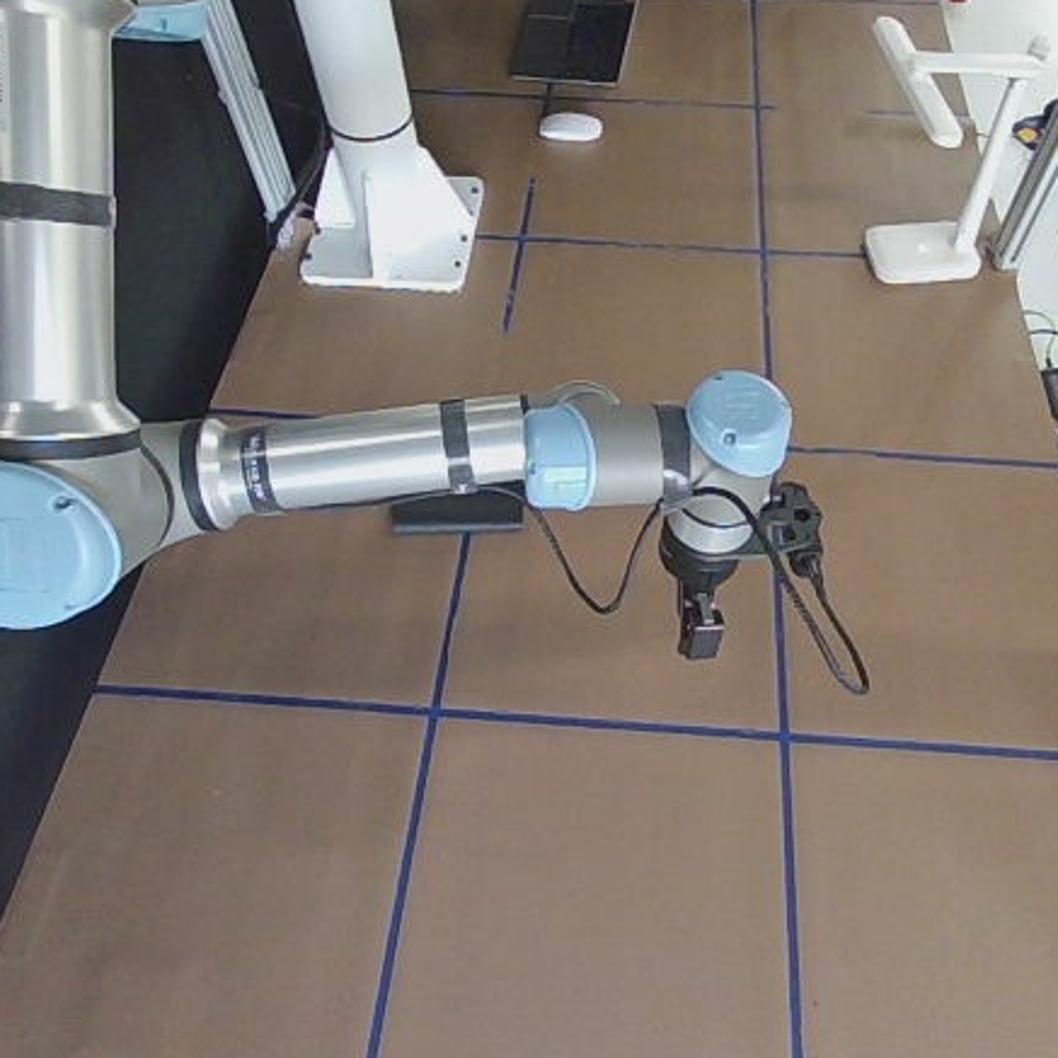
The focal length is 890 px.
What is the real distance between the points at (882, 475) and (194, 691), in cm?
90.6
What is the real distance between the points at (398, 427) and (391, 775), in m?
0.45
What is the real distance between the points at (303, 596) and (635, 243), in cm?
77.0
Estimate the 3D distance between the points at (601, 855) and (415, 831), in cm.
19.9
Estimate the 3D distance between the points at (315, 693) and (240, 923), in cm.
24.1
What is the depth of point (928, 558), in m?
1.14
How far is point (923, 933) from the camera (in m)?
0.90
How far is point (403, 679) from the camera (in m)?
1.05
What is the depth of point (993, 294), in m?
1.41
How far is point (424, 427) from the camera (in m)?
0.75
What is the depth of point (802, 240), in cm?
147.8
